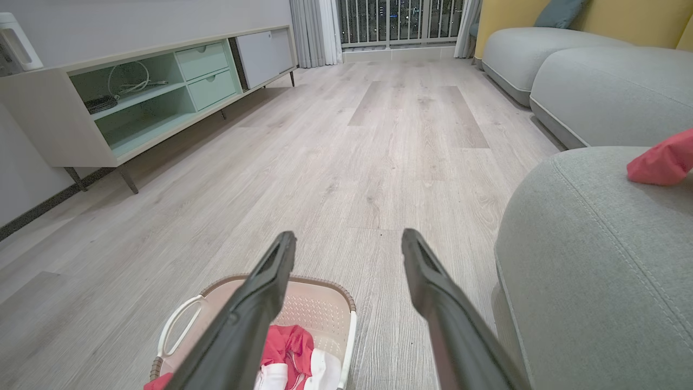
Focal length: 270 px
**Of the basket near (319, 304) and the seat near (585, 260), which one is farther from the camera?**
the basket

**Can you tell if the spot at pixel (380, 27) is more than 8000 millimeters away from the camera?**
nope

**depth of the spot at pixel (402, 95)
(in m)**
2.146 meters

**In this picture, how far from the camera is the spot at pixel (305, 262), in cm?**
75.6 centimeters

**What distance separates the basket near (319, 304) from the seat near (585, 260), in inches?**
16.6 inches

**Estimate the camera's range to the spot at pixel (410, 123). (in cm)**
160.0 centimeters

